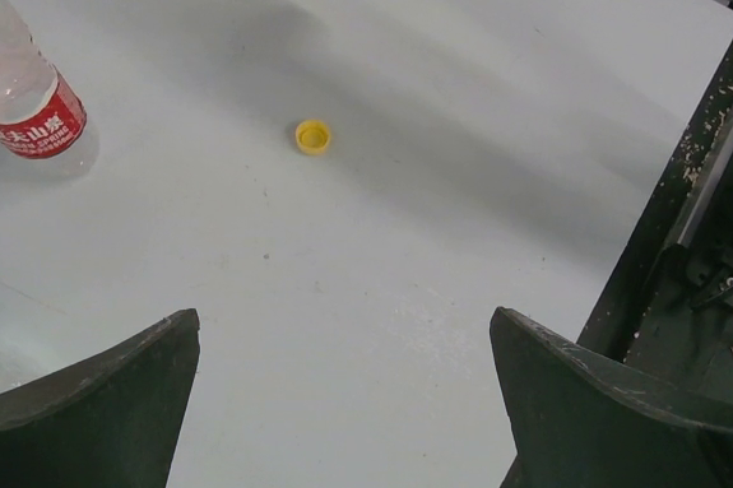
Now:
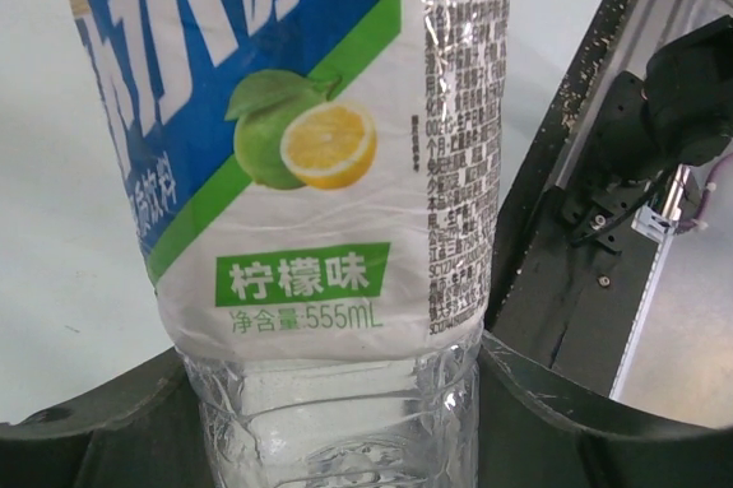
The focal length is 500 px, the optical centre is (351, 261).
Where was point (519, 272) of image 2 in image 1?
[636, 335]
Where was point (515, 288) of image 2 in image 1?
[632, 353]
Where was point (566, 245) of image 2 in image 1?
[690, 309]
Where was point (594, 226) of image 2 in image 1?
[724, 287]
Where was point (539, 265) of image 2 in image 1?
[659, 330]
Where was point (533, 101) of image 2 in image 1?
[651, 154]
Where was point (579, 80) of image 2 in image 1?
[703, 131]
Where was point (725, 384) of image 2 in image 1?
out of view
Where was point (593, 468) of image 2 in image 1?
on the gripper
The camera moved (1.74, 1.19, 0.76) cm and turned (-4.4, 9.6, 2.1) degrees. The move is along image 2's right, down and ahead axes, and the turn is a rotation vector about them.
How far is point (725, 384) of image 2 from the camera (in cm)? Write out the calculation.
In image 1: out of view, so can't triangulate
Estimated depth ~ 45.2 cm
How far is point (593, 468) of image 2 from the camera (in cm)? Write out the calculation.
In image 1: it moves with the camera, so can't triangulate
Estimated depth ~ 5.9 cm
